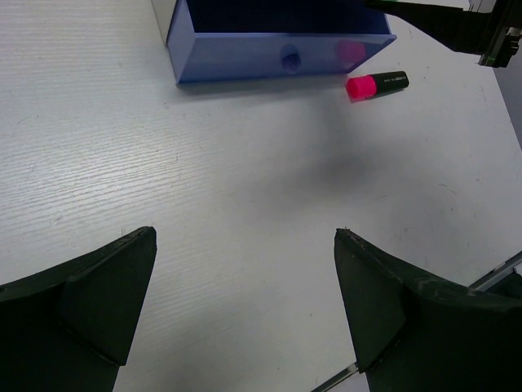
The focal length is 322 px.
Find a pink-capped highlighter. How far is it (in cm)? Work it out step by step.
Position in the image: (375, 84)
Edges: (375, 74), (379, 95)
Span in the image = sqrt((379 - 375)^2 + (95 - 74)^2) = 21 px
True span ≈ 2.7 cm
Depth = focal length * true span / span in the image = 322 * 2.7 / 21 = 41.4 cm
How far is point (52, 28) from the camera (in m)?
0.269
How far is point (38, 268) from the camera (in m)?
0.238
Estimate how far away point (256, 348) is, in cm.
29.8
